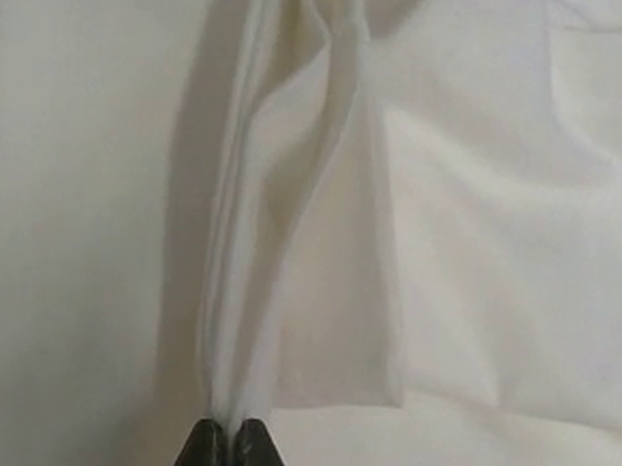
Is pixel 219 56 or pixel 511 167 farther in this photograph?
pixel 511 167

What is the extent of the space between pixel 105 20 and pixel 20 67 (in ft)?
0.07

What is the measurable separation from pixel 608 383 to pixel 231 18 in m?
0.15

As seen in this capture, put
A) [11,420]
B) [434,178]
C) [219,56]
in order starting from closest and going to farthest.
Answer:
[11,420] < [219,56] < [434,178]

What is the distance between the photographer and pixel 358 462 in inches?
8.64

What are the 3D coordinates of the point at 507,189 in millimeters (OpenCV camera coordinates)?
(53, -11, 235)

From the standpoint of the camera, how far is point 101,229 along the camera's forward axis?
181 millimetres

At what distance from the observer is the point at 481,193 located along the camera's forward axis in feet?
0.76

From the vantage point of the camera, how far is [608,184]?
254 millimetres

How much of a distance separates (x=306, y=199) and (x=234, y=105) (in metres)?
0.03

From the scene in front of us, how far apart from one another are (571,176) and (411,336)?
0.07 meters

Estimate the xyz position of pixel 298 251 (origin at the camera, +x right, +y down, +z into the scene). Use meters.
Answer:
(-0.003, 0.004, 0.172)

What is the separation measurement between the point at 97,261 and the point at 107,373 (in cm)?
2.4

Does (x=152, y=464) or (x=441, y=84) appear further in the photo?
(x=441, y=84)

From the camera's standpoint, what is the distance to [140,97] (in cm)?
18.7

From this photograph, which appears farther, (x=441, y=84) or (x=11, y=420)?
(x=441, y=84)

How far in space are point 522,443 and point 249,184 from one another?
12.4cm

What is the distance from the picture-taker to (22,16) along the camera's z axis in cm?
17.5

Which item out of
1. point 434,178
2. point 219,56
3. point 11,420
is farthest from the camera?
point 434,178

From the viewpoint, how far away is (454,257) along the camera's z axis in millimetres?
226

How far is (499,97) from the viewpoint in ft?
0.73

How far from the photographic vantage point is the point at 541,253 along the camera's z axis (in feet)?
0.79

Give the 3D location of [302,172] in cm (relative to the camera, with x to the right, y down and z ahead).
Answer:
(-0.2, -1.2, 17.4)
